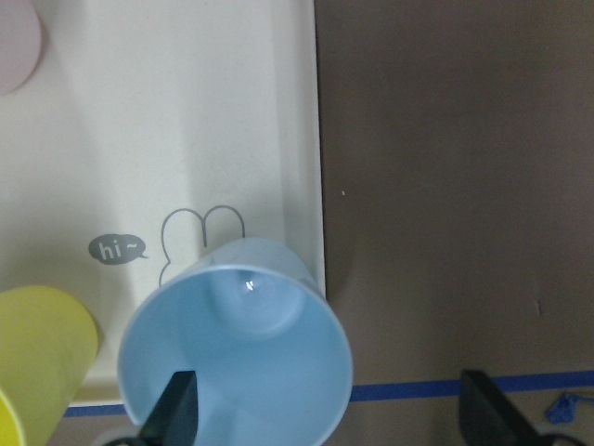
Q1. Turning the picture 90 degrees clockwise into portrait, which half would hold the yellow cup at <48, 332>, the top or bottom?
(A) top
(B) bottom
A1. (A) top

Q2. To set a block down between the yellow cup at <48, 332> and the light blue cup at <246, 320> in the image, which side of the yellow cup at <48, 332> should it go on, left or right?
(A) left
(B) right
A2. (B) right

